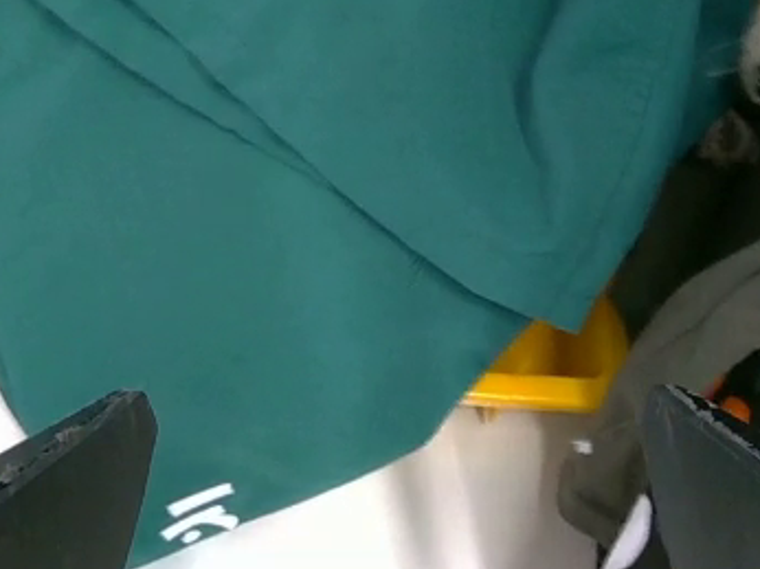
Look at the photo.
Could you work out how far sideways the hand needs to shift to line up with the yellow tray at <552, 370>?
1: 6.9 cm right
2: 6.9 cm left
1: 6.9 cm right
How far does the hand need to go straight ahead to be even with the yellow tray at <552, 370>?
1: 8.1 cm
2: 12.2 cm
2: 12.2 cm
